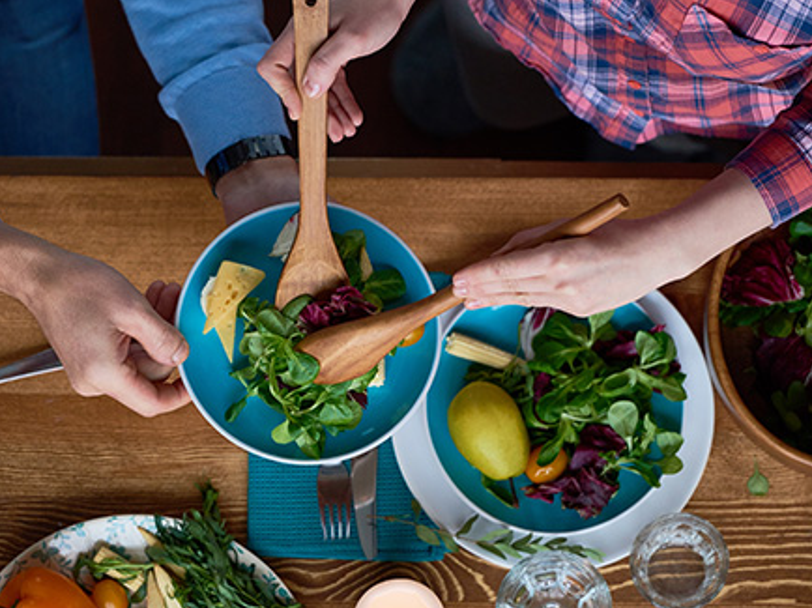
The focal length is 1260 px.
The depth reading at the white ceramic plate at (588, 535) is 1.083 m.
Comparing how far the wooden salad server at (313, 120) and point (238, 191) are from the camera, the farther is point (238, 191).
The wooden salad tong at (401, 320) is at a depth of 0.964 m.
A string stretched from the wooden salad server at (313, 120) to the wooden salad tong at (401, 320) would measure 0.165 m.
